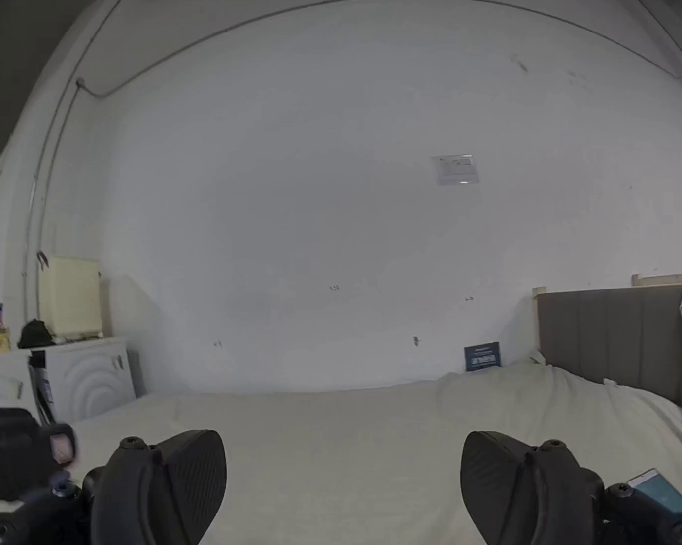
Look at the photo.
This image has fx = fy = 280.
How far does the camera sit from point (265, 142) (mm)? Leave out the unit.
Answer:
1428
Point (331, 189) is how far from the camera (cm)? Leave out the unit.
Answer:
134.9
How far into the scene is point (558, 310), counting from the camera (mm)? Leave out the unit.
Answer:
884
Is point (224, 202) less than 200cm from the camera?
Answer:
yes
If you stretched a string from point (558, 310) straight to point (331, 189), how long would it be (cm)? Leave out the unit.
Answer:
115.3
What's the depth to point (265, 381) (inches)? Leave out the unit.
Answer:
49.8
